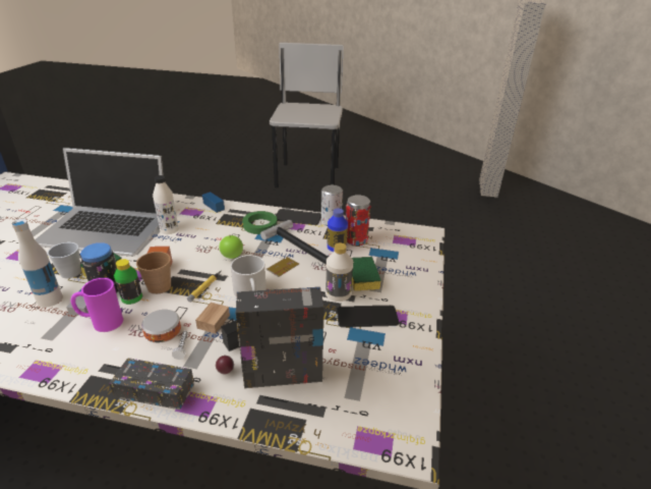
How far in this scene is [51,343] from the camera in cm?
107.3

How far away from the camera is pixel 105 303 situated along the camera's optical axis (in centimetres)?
106.8

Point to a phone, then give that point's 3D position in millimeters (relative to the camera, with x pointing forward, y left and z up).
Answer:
(367, 316), at (1159, -105, -178)

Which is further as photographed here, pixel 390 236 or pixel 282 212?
pixel 282 212

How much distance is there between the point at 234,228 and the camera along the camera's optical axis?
4.944ft

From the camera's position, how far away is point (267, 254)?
139.1 cm

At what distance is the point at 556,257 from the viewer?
254.9 cm

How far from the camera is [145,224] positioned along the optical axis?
58.75 inches

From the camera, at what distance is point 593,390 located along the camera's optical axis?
1796 mm

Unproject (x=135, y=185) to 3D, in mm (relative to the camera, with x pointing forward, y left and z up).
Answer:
(1509, 612, 189)

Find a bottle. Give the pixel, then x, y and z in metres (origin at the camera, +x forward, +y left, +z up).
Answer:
(339,274), at (1.168, -0.034, -0.075)

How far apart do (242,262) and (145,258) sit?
9.92 inches

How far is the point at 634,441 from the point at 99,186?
2.004 m

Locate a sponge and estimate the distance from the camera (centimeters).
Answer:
[365,274], 126.1 centimeters

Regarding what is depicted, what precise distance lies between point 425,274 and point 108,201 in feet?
3.440

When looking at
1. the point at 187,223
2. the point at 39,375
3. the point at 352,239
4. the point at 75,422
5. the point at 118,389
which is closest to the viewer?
the point at 118,389

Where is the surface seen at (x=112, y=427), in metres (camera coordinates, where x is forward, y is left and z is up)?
(1.622, 0.738, -0.633)

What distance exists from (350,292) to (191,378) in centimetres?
45.3

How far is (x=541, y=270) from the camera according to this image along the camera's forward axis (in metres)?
2.444

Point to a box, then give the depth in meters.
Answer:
(281, 336), 0.909 meters
